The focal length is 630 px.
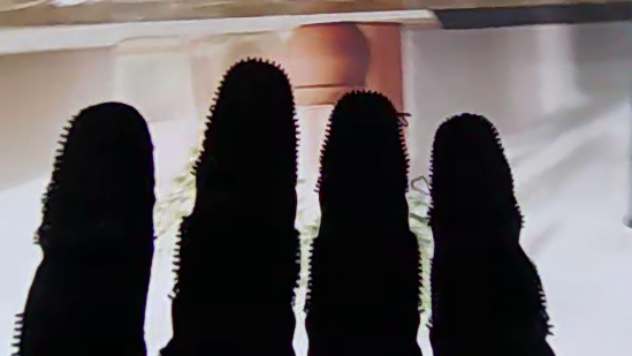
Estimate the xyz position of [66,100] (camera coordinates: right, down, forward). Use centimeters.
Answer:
(-23.8, -7.6, 62.0)

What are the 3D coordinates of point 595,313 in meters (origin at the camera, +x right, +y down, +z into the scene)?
(0.246, 0.118, 0.545)

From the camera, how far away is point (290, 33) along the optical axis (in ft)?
1.783

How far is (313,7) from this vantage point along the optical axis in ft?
1.497

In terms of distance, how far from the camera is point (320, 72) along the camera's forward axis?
0.540 m

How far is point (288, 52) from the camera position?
0.545m

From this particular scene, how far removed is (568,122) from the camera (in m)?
0.540

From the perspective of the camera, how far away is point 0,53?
25.06 inches

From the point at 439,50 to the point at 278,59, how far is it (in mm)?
143

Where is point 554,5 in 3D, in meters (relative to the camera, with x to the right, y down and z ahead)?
(0.181, -0.131, 0.456)

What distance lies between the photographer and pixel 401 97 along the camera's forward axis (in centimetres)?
55.0

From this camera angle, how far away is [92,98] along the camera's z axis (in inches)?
24.12

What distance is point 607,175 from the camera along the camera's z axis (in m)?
0.538
